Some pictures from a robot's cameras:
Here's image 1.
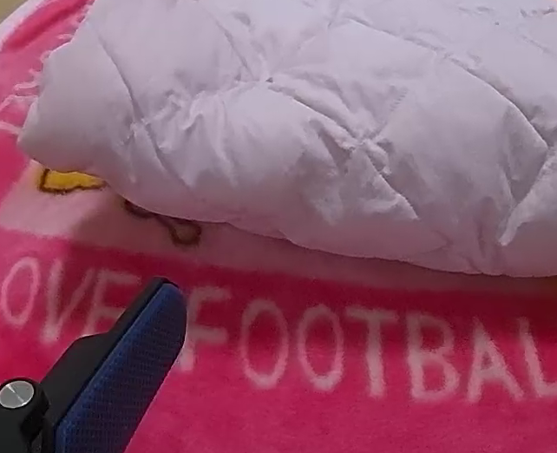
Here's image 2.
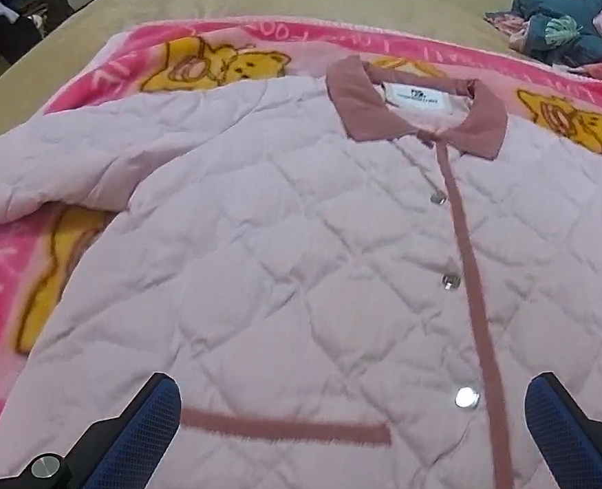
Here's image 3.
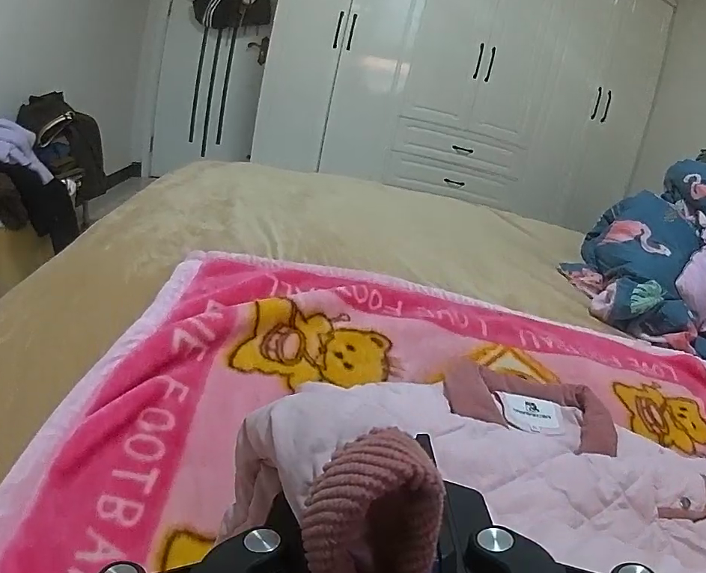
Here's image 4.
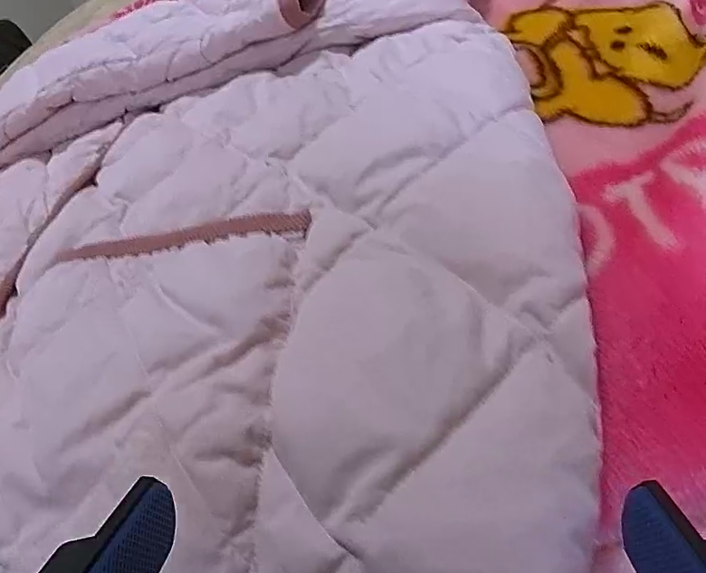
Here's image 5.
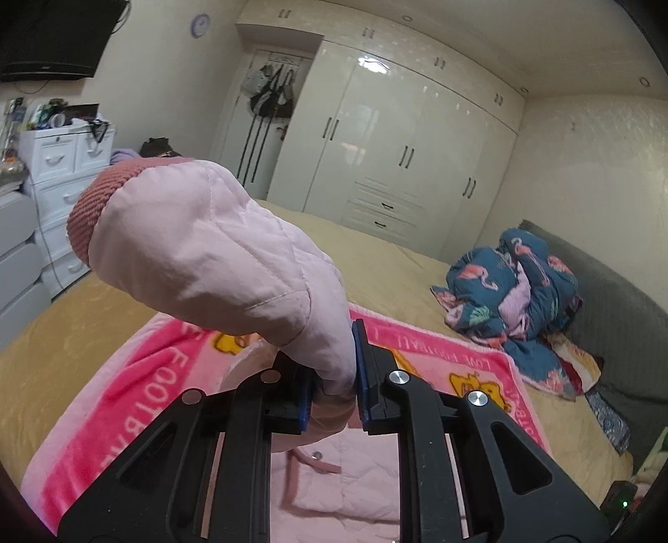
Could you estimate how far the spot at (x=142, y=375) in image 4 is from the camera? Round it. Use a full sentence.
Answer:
Seen from the camera, the spot at (x=142, y=375) in image 4 lies at a depth of 17 cm.
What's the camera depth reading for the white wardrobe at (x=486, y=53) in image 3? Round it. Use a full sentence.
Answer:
Measured from the camera, the white wardrobe at (x=486, y=53) in image 3 is 234 cm away.
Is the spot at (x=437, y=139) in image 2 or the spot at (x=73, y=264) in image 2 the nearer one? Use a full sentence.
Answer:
Of the spot at (x=437, y=139) in image 2 and the spot at (x=73, y=264) in image 2, nearest the camera position is the spot at (x=73, y=264) in image 2.
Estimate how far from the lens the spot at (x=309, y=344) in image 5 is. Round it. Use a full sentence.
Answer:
Looking through the camera, the spot at (x=309, y=344) in image 5 is about 7 cm away.
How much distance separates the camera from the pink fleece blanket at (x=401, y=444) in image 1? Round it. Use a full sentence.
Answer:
From where the picture was taken, the pink fleece blanket at (x=401, y=444) in image 1 is about 23 cm away.
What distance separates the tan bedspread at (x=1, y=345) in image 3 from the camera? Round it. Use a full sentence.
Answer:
The scene depth at the tan bedspread at (x=1, y=345) in image 3 is 49 cm.
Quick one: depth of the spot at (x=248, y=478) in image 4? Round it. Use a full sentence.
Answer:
Seen from the camera, the spot at (x=248, y=478) in image 4 lies at a depth of 14 cm.
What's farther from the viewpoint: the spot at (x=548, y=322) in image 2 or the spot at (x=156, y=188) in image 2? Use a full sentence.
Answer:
Checking the spot at (x=548, y=322) in image 2 against the spot at (x=156, y=188) in image 2, the farther from the camera turns out to be the spot at (x=156, y=188) in image 2.
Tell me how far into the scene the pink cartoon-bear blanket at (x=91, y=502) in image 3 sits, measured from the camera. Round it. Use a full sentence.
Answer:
From where the picture was taken, the pink cartoon-bear blanket at (x=91, y=502) in image 3 is about 32 cm away.
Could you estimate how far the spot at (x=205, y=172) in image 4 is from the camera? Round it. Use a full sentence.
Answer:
Measured from the camera, the spot at (x=205, y=172) in image 4 is 27 cm away.
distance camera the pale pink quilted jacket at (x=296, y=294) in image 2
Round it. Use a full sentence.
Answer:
The pale pink quilted jacket at (x=296, y=294) in image 2 lies at roughly 29 cm from the camera.
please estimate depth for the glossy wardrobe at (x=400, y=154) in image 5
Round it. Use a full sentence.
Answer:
Measured from the camera, the glossy wardrobe at (x=400, y=154) in image 5 is 234 cm away.
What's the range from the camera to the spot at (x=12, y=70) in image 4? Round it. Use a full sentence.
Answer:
The distance between the lens and the spot at (x=12, y=70) in image 4 is 108 cm.
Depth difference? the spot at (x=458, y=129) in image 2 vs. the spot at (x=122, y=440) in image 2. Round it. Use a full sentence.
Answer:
The depth gap between the spot at (x=122, y=440) in image 2 and the farther spot at (x=458, y=129) in image 2 is 38 cm.
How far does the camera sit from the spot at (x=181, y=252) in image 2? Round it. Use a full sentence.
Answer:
The scene depth at the spot at (x=181, y=252) in image 2 is 31 cm.
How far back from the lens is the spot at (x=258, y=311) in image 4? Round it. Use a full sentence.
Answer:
The spot at (x=258, y=311) in image 4 has a depth from the camera of 18 cm.
